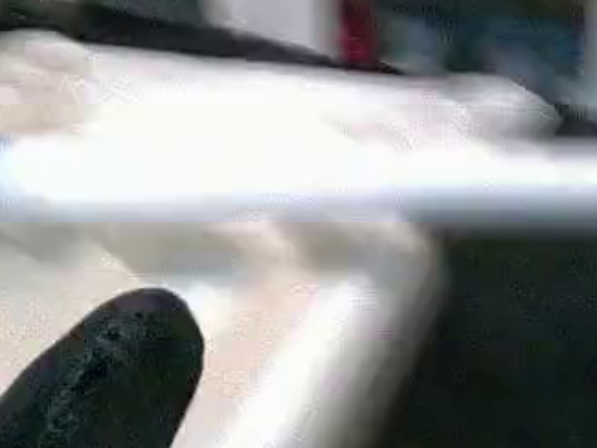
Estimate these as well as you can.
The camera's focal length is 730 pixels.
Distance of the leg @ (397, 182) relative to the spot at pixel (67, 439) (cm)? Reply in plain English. The distance from the spot at pixel (67, 439) to the leg @ (397, 182) is 20.5 cm.
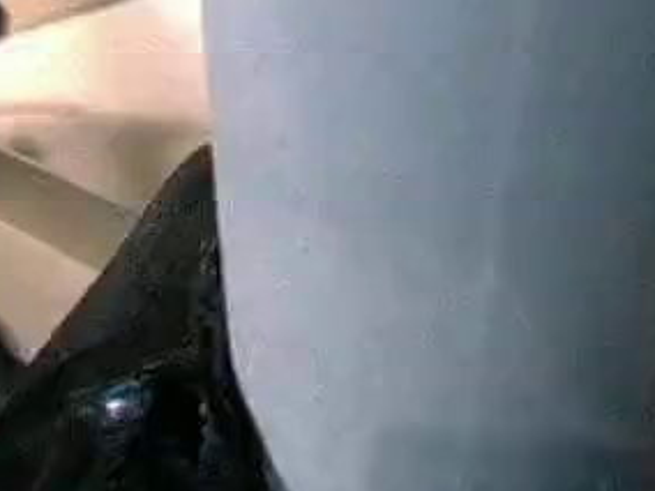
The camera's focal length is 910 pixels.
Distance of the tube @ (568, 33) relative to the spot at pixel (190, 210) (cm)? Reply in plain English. The distance from the spot at pixel (190, 210) to the tube @ (568, 33) is 4.9 cm.
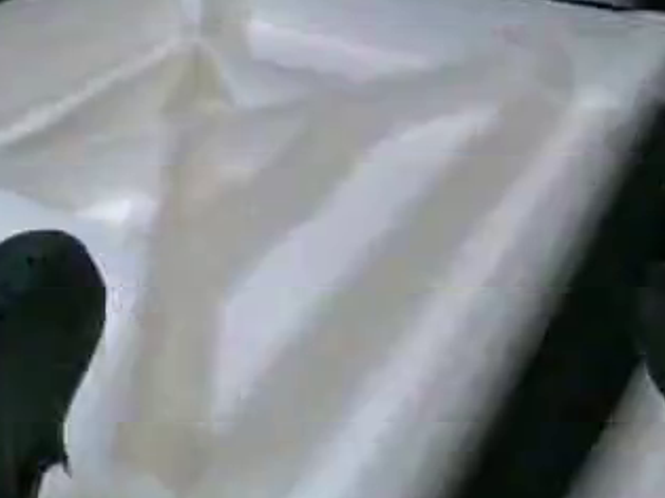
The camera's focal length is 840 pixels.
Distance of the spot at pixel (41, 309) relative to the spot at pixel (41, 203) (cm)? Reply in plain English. The distance from the spot at pixel (41, 203) to the spot at pixel (41, 309) is 27.2 cm.
